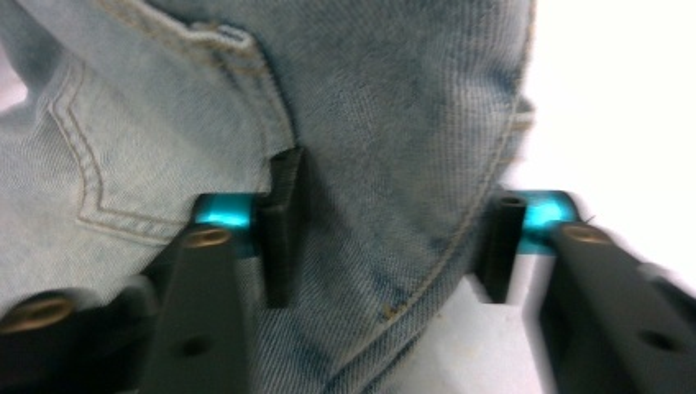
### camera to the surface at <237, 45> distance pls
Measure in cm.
roughly 10.5 centimeters

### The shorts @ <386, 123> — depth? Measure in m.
roughly 0.095 meters

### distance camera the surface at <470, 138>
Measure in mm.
roughly 86 millimeters

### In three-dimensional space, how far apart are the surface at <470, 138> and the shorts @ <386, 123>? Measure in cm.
roughly 2.2 centimeters

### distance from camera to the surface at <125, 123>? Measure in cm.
roughly 15.3 centimeters

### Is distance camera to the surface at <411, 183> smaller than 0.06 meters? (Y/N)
N

